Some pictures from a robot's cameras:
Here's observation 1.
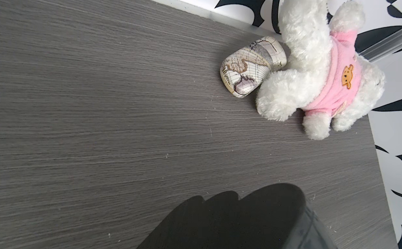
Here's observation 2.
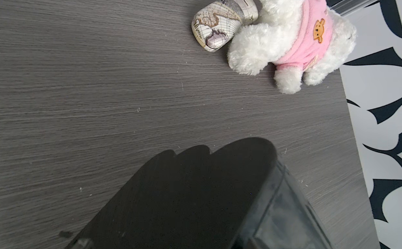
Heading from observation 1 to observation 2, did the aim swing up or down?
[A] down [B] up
A

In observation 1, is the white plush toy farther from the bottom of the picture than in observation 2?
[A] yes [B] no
B

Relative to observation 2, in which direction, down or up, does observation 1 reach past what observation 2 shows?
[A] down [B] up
B

